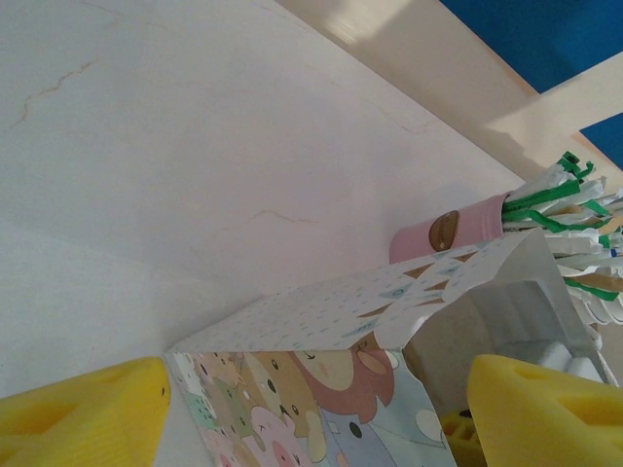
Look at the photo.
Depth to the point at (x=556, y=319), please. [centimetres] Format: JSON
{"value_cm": 17.0}

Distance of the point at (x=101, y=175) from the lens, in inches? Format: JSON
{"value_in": 12.8}

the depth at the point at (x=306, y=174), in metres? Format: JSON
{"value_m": 0.454}

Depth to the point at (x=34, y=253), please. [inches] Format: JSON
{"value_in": 11.2}

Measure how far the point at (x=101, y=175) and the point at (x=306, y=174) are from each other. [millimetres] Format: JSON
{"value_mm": 216}

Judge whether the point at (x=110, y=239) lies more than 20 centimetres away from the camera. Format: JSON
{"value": true}

